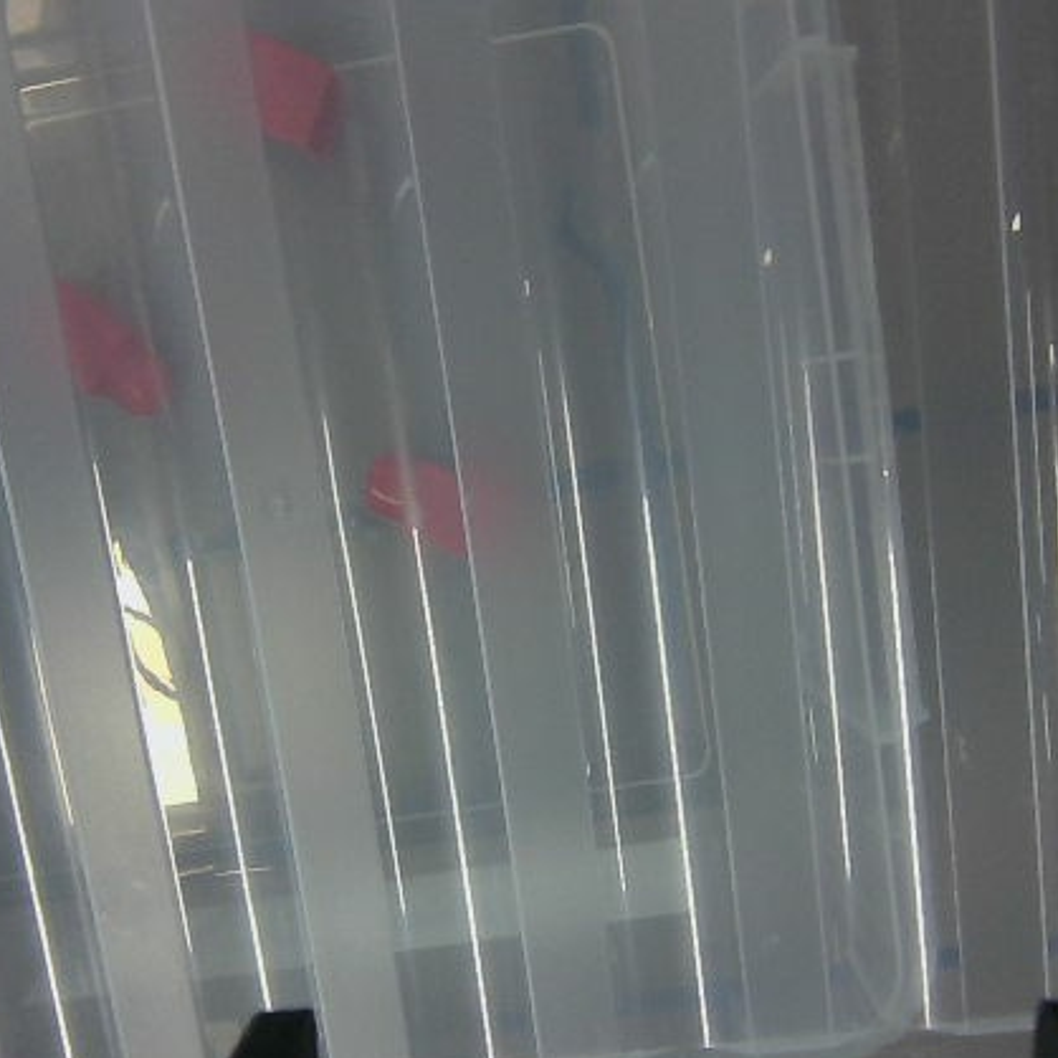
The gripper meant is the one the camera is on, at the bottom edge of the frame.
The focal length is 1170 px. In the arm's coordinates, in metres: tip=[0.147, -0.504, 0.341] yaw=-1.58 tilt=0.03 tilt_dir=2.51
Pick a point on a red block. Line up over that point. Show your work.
Red block: pixel (310, 125)
Spot straight below the gripper: (629, 649)
Gap right in the picture ≈ -0.105 m
Gap up in the picture ≈ 0.191 m
Picture right, in the arm's axes = (cos(yaw), sin(yaw)) = (cos(-1.58), sin(-1.58)) = (-0.009, -1.000)
Picture up, in the arm's axes = (-sin(yaw), cos(yaw)) = (1.000, -0.009)
Move = gap right · picture right + gap up · picture up = -0.105 · (-0.009, -1.000) + 0.191 · (1.000, -0.009) = (0.192, 0.103) m
New position = tip + move = (0.147, -0.504) + (0.192, 0.103) = (0.339, -0.401) m
Distance to move = √(0.192² + 0.103²) = 0.218 m
Lined up already (within 0.02 m)? 0.218 ≥ 0.02, so no
